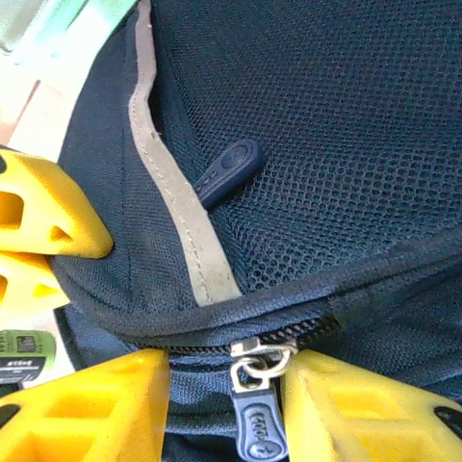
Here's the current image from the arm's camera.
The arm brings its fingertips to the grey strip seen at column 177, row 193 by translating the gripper 0.013 m to the left, 0.036 m up and 0.026 m forward.
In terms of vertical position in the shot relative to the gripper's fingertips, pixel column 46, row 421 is further down.
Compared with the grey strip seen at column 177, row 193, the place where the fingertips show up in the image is lower.
